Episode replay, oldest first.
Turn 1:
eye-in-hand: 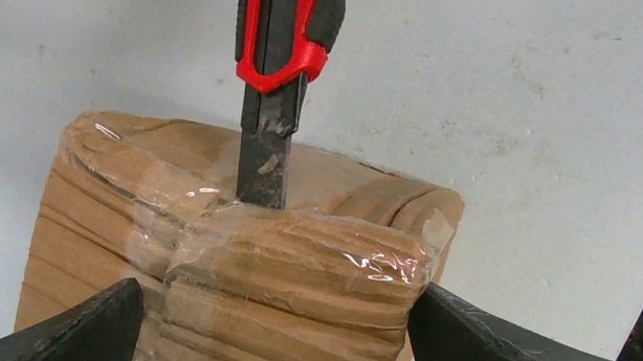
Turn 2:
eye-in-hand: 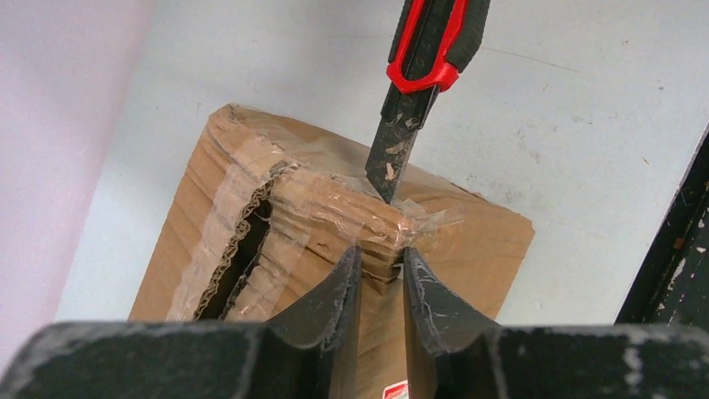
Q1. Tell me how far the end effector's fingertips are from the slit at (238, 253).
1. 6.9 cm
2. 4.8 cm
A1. 1

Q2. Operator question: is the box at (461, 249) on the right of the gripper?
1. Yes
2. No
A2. 1

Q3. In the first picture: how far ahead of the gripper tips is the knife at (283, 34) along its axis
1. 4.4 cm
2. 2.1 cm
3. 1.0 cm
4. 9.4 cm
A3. 1

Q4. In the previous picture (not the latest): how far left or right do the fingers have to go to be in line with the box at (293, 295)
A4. right: 0.6 cm

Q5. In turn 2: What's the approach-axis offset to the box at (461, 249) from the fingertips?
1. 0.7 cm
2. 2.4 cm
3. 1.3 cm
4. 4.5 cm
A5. 2

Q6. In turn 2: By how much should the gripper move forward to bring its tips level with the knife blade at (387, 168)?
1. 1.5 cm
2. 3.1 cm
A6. 2

